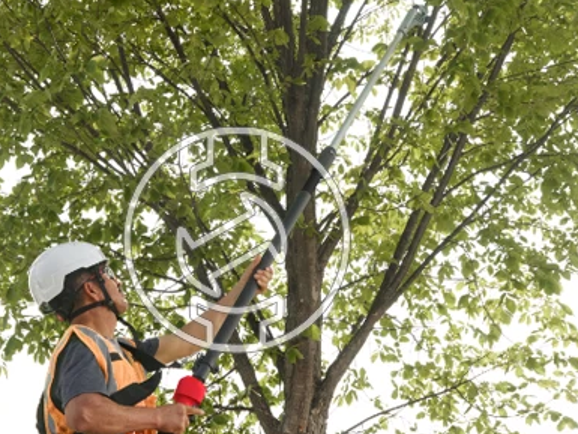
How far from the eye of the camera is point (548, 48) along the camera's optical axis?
673 centimetres

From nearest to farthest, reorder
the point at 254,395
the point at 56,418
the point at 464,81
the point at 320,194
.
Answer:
the point at 56,418 < the point at 464,81 < the point at 254,395 < the point at 320,194

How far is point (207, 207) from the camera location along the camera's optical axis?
5.56 m

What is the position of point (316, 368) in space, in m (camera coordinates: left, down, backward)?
(-0.22, 1.25, -6.64)

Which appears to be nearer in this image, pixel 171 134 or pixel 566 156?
pixel 171 134

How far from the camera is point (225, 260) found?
6.68 metres

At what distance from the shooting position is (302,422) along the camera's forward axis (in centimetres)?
640

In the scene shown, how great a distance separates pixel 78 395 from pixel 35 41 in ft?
12.0

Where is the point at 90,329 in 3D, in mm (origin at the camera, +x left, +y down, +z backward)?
(923, 524, -3700)

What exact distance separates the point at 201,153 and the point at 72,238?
1456mm

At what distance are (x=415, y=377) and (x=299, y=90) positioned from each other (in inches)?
138

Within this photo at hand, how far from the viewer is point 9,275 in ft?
23.9

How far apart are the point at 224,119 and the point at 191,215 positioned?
1.18 metres

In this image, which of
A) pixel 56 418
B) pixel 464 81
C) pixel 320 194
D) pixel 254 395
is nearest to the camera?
pixel 56 418

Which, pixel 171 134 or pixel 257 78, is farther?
pixel 257 78

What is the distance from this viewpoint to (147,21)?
652cm

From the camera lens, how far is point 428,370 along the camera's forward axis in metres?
8.52

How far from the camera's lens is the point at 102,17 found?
235 inches

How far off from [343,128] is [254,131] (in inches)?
25.2

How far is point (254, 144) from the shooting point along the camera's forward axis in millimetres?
6996

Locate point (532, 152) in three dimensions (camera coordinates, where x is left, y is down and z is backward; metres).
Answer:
(-2.04, -0.54, -6.97)

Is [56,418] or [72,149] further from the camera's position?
[72,149]

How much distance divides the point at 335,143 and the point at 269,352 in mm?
2472
